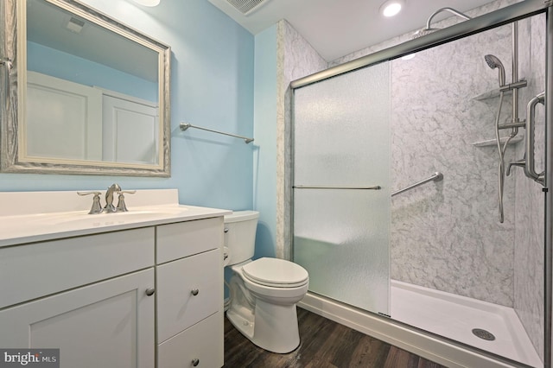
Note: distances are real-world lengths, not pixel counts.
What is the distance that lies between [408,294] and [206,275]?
1749 mm

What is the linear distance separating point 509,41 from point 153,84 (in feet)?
7.99

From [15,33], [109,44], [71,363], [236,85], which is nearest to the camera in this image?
[71,363]

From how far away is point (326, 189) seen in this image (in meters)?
1.64

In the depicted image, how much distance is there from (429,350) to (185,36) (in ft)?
7.96

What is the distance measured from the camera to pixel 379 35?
1954mm

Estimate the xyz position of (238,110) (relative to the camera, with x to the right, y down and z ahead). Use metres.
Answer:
(-0.32, -0.62, 1.81)

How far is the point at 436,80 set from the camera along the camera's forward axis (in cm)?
181

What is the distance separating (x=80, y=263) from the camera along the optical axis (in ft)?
2.14

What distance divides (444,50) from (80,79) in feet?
8.30

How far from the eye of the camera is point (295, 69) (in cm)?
188

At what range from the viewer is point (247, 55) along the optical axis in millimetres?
1891

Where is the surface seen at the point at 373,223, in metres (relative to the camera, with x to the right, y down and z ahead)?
(0.63, 0.26, 1.40)

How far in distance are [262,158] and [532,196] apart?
1.73m

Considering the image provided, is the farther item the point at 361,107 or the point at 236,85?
the point at 236,85

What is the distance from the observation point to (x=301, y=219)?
1.79m

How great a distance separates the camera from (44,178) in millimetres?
947

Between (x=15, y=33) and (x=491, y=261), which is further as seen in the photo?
(x=491, y=261)

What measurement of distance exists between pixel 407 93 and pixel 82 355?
8.49ft

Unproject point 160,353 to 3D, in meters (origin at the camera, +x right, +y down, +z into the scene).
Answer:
(-0.45, 0.66, 0.84)

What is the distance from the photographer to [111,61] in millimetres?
1151

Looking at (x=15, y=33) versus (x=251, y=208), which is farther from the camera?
(x=251, y=208)

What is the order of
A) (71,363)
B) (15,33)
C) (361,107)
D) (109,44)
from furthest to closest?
(361,107), (109,44), (15,33), (71,363)
